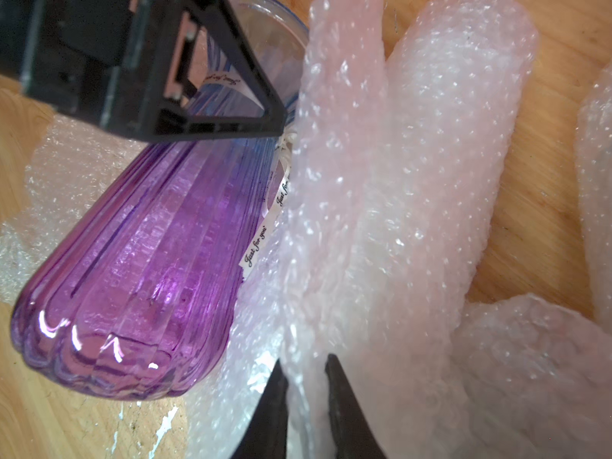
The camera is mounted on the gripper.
(1) Which one is less deep in the scene, the spot at pixel (260, 427) or the spot at pixel (460, 41)? Reply in plain English.
Solution: Of the two, the spot at pixel (260, 427) and the spot at pixel (460, 41), the one nearest the camera is the spot at pixel (260, 427).
(2) Which one is less deep in the scene, the spot at pixel (611, 245) or the spot at pixel (24, 74)? Reply in plain English.
Solution: Of the two, the spot at pixel (611, 245) and the spot at pixel (24, 74), the one nearest the camera is the spot at pixel (24, 74).
(3) Which one is less deep in the scene, the spot at pixel (479, 20) or the spot at pixel (133, 61)? Reply in plain English.
Solution: Of the two, the spot at pixel (479, 20) and the spot at pixel (133, 61), the one nearest the camera is the spot at pixel (133, 61).
(4) In this picture, how far from the camera is the spot at pixel (555, 243)? Reply in plain English.
Solution: From the look of it, the spot at pixel (555, 243) is 193mm from the camera.
